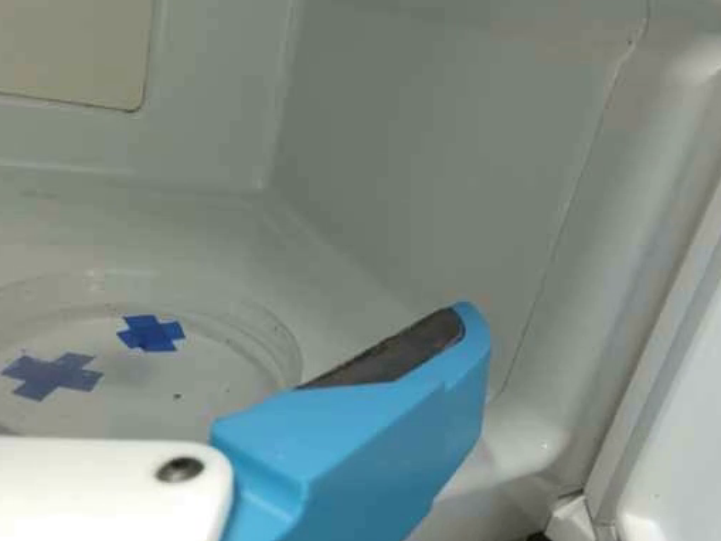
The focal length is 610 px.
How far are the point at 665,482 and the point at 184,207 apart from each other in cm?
28.0

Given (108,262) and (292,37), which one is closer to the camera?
(108,262)

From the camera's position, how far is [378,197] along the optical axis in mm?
305

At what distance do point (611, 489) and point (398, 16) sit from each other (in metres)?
0.223

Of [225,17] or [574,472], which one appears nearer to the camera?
[574,472]

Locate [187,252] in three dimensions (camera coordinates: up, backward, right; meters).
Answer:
(0.009, -0.309, -0.085)

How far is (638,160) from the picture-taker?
0.183 meters

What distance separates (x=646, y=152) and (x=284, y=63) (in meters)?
0.263

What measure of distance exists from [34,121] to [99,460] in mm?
328

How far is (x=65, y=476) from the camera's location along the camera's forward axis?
0.217 ft

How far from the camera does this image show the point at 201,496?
0.216 ft

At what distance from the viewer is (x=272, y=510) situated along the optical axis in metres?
0.070

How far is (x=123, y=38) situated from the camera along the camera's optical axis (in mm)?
346

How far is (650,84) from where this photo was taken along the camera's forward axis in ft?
0.591

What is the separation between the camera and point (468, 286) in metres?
0.247

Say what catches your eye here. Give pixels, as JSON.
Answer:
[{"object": "clear round petri dish", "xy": [186, 395]}]

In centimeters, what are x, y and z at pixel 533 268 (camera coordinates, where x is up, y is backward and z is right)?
(0.1, -21.8, 6.2)

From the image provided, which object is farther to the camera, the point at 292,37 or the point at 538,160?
the point at 292,37
